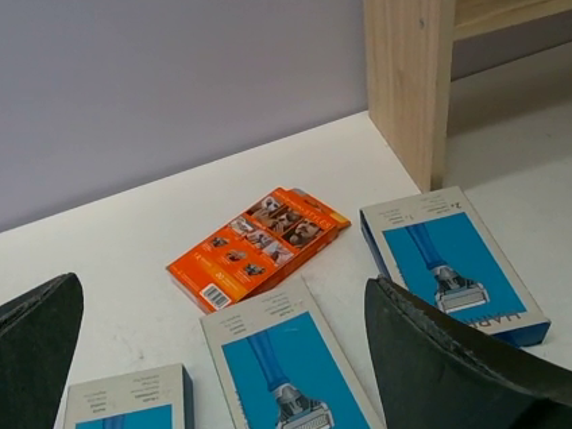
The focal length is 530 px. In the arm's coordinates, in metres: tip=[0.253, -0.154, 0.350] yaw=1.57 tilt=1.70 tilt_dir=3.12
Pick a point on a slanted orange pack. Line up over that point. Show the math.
Slanted orange pack: pixel (243, 259)
Spot straight below the gripper: below the picture
Offset right in the picture: about -0.057 m
Offset up in the picture: about 0.299 m
Picture right, in the arm's axes = (cos(yaw), sin(yaw)) = (cos(1.57), sin(1.57)) = (0.001, 1.000)
Picture up, in the arm's axes = (-sin(yaw), cos(yaw)) = (-1.000, 0.001)
Move = offset right * picture right + offset up * picture up = -0.057 * (0.001, 1.000) + 0.299 * (-1.000, 0.001) = (-0.299, -0.057) m
Goal = tip + move = (0.253, -0.154) + (-0.299, -0.057) = (-0.046, -0.211) m
Length of the move = sqrt((-0.299)^2 + (-0.057)^2) = 0.304 m
Lined up already (within 0.02 m)? 0.304 >= 0.02, so no
